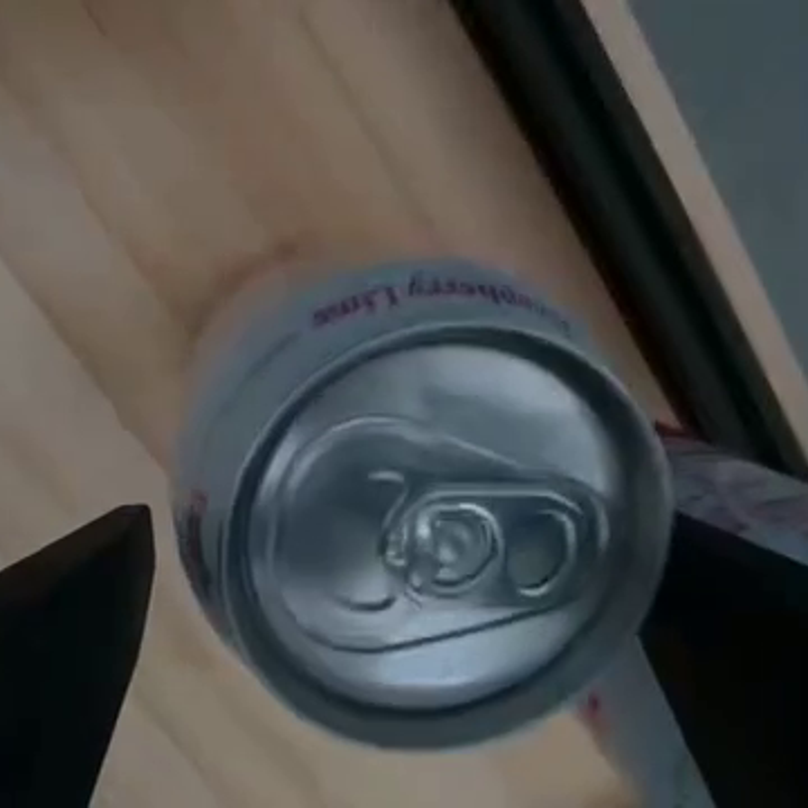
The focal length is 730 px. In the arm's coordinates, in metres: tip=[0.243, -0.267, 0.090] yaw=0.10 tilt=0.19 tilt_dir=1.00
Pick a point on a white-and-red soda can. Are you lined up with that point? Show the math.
White-and-red soda can: pixel (420, 526)
Spot straight below the gripper: (374, 532)
Error right in the image ~ 0.000 m
Error up in the image ~ 0.010 m
Image right, in the arm's axes = (cos(yaw), sin(yaw)) = (cos(0.10), sin(0.10)) = (0.995, 0.100)
Image up, in the arm's axes = (-sin(yaw), cos(yaw)) = (-0.100, 0.995)
Move = error right * image right + error up * image up = 0.000 * (0.995, 0.100) + 0.010 * (-0.100, 0.995) = (-0.001, 0.010) m
Goal = tip + move = (0.243, -0.267) + (-0.001, 0.010) = (0.242, -0.257) m
Length of the move = sqrt((-0.001)**2 + 0.010**2) = 0.010 m
Lined up (within 0.02 m)? 0.010 < 0.02, so yes
